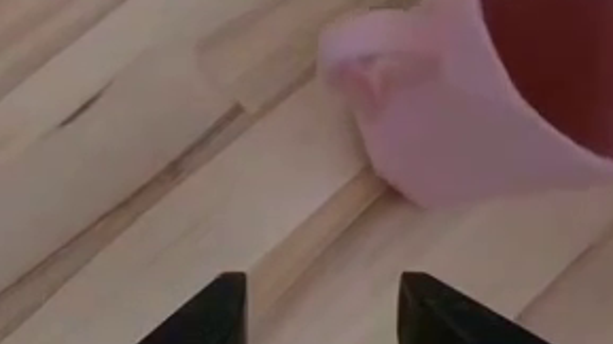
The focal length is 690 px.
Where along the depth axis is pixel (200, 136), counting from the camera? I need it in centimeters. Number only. 27.5
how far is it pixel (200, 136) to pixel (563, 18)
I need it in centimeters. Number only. 14.0
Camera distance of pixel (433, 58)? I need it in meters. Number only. 0.201
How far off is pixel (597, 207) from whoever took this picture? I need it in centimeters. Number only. 31.1
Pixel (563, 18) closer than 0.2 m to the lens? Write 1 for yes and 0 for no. 0
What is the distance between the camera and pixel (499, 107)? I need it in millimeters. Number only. 185
